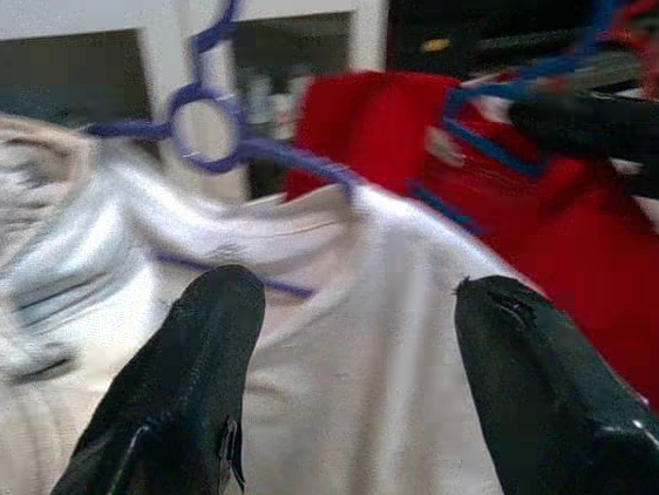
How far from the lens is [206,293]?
8.3 centimetres

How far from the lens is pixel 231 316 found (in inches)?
3.08

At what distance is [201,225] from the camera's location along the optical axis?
238 millimetres

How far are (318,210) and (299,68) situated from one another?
0.691m

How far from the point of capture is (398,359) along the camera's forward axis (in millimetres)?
239

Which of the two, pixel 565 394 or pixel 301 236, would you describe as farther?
pixel 301 236

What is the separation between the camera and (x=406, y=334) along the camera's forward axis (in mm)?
233

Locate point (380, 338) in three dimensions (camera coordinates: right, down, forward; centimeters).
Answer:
(2.5, 4.5, 23.6)

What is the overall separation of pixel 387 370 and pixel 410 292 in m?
0.045

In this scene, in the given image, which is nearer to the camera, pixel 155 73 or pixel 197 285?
pixel 197 285

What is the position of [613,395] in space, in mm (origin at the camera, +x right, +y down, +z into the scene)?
(37, 19, 63)

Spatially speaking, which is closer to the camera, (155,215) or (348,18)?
(155,215)

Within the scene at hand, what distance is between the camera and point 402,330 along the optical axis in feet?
0.763

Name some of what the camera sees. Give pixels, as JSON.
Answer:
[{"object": "red garment", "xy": [388, 117]}]

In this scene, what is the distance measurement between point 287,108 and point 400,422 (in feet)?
2.353

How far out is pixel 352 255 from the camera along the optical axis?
22.6cm

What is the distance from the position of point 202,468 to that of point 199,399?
1.1cm

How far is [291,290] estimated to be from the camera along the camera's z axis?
241mm
